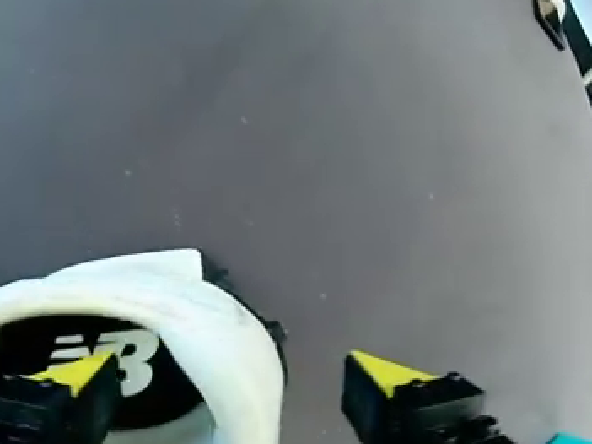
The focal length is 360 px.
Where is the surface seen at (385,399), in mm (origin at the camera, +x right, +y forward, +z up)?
(24, 79, -43)

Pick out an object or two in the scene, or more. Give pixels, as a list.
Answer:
- dark insole (176, 395)

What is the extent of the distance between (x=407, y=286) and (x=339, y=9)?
20.6cm

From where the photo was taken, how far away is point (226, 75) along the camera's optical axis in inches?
7.74

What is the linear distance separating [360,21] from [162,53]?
15.3 cm

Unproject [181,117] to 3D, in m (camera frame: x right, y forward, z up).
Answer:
(-0.062, 0.184, 0.058)

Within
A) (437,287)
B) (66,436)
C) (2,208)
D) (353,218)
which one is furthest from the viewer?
(437,287)

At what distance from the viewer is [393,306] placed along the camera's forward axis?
22.3 centimetres

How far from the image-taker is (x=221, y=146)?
19.1 cm

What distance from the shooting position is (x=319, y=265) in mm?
206

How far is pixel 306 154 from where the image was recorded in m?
0.210

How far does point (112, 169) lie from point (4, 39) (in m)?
0.122

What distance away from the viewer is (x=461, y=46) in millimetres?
289

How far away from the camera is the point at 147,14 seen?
18.1 cm

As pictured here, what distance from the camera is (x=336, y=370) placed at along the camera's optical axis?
0.667ft

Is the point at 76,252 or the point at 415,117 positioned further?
the point at 415,117

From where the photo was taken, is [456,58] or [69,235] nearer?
[69,235]

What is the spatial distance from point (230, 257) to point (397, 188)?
4.74 inches
